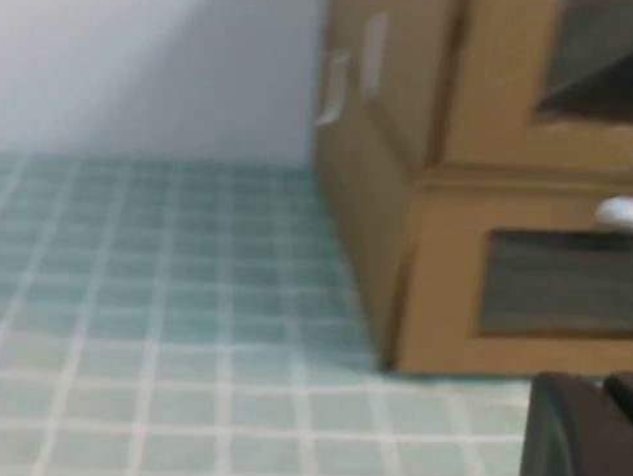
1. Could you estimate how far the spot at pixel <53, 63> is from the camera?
Approximately 73.6 centimeters
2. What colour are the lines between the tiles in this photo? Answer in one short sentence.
The lines between the tiles are white.
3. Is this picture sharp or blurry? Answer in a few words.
Blurry, with soft edges.
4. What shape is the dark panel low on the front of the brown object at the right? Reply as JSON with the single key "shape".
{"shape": "rectangle"}
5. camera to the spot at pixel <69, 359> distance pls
Approximately 48.9 centimeters
